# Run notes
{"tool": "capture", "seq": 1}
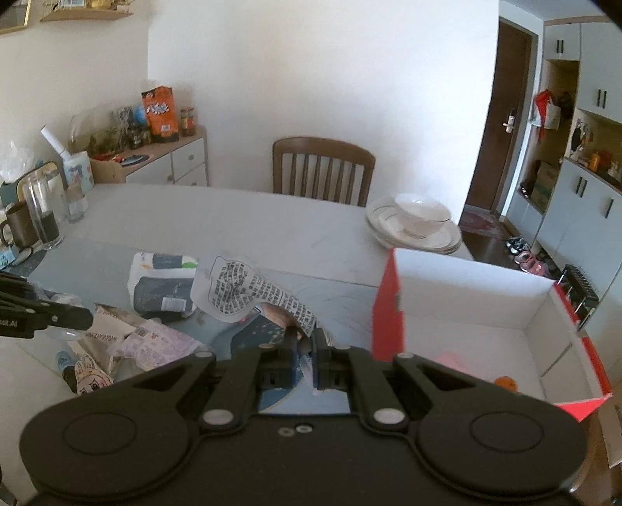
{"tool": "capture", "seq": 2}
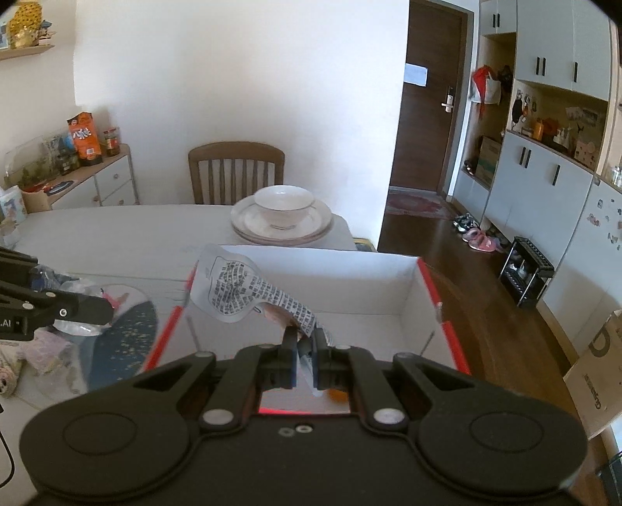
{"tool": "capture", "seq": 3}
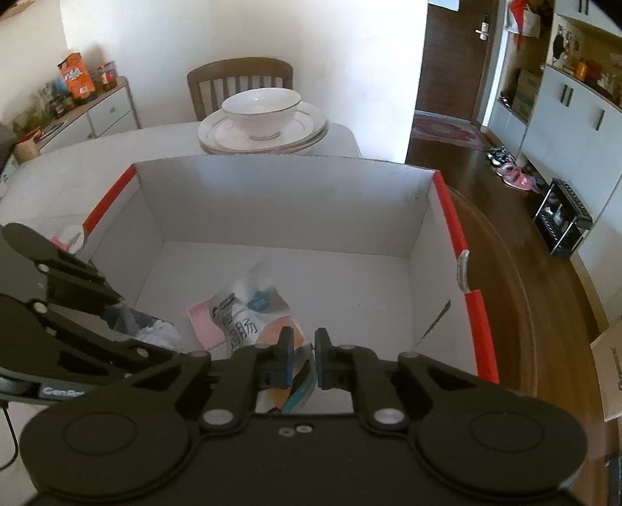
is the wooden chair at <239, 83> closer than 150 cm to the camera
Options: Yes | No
Yes
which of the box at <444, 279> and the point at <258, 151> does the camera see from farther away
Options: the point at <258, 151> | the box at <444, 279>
the point at <258, 151>
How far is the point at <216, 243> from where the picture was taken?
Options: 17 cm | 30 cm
30 cm
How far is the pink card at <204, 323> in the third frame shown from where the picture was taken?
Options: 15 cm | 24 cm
24 cm
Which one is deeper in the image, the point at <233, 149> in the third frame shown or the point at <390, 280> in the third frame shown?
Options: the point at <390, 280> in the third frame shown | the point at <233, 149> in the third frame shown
the point at <233, 149> in the third frame shown
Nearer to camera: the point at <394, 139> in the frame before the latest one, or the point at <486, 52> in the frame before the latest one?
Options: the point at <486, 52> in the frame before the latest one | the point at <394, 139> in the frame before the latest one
the point at <394, 139> in the frame before the latest one
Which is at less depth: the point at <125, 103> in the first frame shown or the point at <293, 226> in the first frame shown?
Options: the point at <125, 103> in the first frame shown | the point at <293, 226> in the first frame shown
the point at <293, 226> in the first frame shown
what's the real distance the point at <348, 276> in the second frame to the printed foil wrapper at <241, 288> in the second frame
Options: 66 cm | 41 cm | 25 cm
25 cm
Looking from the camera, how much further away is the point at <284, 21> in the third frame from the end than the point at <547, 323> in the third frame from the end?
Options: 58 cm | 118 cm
58 cm
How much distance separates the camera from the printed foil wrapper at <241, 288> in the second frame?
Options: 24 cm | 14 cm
14 cm
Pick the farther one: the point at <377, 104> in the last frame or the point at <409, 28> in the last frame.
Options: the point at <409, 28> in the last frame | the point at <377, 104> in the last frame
the point at <377, 104> in the last frame
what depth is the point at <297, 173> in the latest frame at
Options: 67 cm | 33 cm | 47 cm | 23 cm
23 cm
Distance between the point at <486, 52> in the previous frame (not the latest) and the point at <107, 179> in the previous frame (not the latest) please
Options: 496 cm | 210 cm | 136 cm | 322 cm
322 cm
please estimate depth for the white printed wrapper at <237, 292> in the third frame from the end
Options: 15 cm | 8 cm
15 cm
